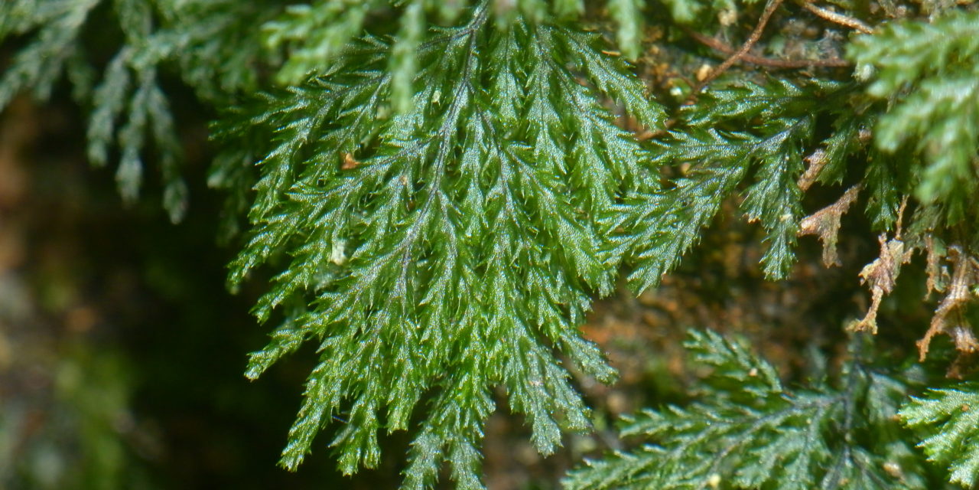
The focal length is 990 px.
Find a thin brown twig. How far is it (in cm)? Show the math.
Position in the image: (764, 61)
Edges: (684, 30), (848, 65)
Apparent size = √((848 − 684)² + (65 − 30)²) = 168 px
Real size ≈ 2.0 cm
Distance = focal length × real size / apparent size = 990 × 2.0 / 168 = 11.8 cm
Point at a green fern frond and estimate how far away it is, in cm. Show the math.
Position in the image: (726, 170)
Edges: (629, 277), (838, 83)
Apparent size = √((838 − 629)² + (277 − 83)²) = 285 px
Real size ≈ 3.1 cm
Distance = focal length × real size / apparent size = 990 × 3.1 / 285 = 10.8 cm
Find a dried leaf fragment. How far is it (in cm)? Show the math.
Position in the image: (881, 279)
Edges: (860, 331), (897, 237)
Apparent size = √((897 − 860)² + (331 − 237)²) = 101 px
Real size ≈ 1.1 cm
Distance = focal length × real size / apparent size = 990 × 1.1 / 101 = 10.8 cm
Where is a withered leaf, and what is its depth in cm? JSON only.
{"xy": [829, 224], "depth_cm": 10.9}
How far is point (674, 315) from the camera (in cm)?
14.5
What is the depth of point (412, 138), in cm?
10.8
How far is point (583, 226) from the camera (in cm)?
10.6
